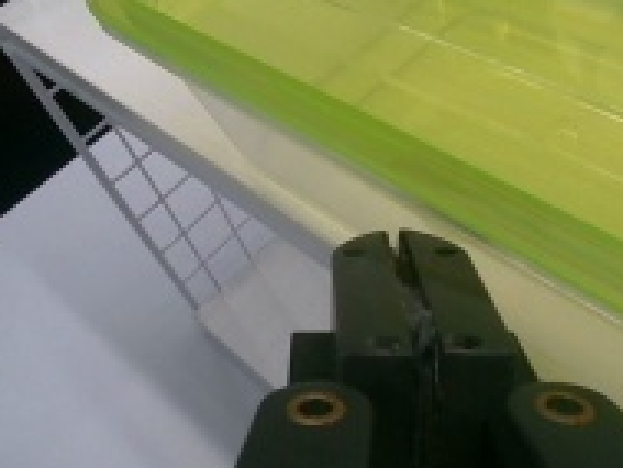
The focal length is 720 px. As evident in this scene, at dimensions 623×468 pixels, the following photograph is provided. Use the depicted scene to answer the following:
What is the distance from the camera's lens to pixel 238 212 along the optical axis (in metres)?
0.44

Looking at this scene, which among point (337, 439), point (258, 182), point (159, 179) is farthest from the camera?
point (159, 179)

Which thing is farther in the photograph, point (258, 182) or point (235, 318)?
point (235, 318)

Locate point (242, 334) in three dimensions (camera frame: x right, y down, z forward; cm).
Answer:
(-3.5, 5.2, 37.2)

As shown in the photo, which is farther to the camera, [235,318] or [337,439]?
[235,318]

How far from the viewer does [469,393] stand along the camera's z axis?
77mm

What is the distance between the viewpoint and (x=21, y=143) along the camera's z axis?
38.22 inches

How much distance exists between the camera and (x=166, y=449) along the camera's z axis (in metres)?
0.36

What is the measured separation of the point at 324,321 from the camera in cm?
36.1

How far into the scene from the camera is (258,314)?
37.7 cm

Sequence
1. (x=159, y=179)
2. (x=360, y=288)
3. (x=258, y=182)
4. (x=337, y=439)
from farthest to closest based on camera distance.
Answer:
(x=159, y=179)
(x=258, y=182)
(x=360, y=288)
(x=337, y=439)

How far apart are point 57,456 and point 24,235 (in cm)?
17.8

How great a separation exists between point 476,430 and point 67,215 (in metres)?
0.46

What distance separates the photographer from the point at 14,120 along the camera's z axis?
0.96 meters

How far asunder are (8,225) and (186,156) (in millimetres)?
373

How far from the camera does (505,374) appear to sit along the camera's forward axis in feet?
0.25

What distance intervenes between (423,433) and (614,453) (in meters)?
0.02

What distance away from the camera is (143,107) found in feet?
0.63

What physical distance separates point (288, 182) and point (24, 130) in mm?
902

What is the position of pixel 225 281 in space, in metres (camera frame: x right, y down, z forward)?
(-0.049, 0.027, 0.413)

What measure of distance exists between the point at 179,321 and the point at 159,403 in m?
0.05

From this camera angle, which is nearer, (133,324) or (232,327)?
(232,327)

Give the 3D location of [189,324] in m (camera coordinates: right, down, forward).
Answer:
(-0.068, 0.051, 0.404)
